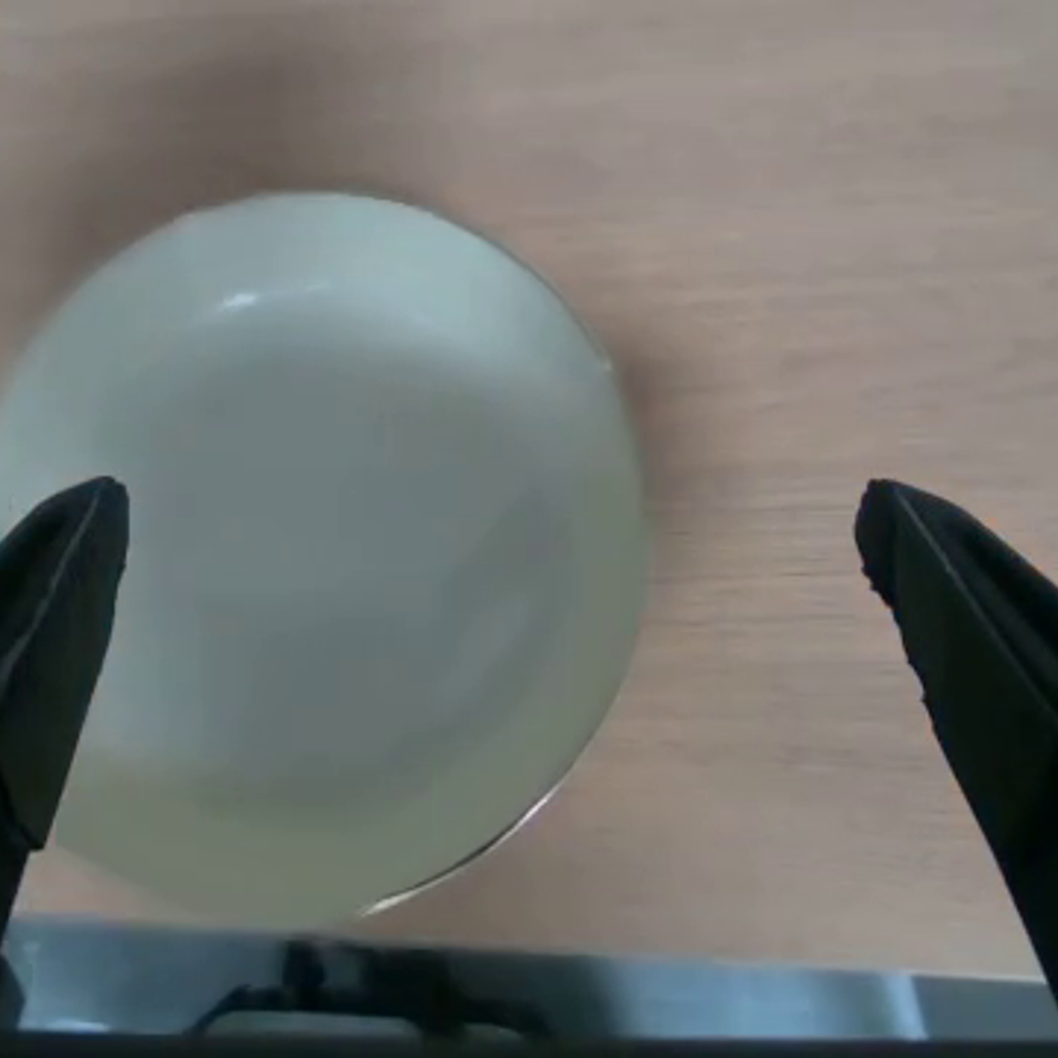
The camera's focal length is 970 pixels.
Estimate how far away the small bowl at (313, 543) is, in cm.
22.7
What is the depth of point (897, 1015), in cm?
17.8
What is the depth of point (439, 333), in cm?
22.7
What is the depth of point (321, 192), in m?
0.232
